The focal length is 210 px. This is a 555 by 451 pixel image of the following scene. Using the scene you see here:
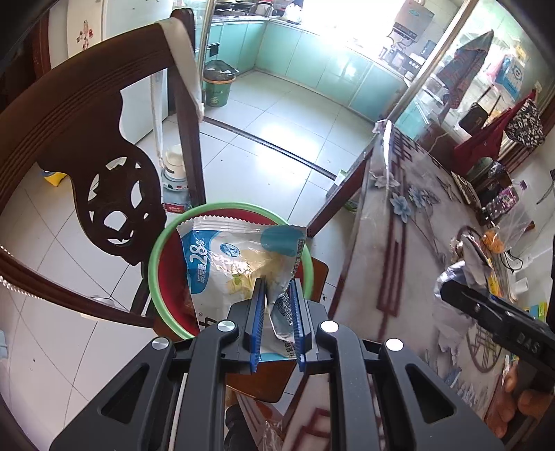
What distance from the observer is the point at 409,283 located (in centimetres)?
28.1

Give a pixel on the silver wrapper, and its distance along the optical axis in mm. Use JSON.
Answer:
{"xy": [454, 273], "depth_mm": 124}

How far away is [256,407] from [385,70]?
2676 mm

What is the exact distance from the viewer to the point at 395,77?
1.53 meters

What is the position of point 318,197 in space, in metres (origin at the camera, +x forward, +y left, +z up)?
(1.320, -0.257, 0.228)

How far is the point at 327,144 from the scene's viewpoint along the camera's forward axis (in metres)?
1.64

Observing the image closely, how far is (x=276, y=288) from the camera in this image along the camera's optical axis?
4.70 inches

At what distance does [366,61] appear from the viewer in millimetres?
1569

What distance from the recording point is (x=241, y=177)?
1.24 metres

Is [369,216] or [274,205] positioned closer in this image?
[369,216]

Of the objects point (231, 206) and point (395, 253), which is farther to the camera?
point (231, 206)

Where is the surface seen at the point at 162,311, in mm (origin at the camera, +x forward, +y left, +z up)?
(241, 153, -103)

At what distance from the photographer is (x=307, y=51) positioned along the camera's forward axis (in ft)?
5.67

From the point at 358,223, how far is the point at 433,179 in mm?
360

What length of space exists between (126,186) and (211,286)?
0.843 ft

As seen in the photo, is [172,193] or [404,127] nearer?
[172,193]

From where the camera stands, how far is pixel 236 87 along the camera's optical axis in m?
1.77

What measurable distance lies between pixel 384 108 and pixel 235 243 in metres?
2.59
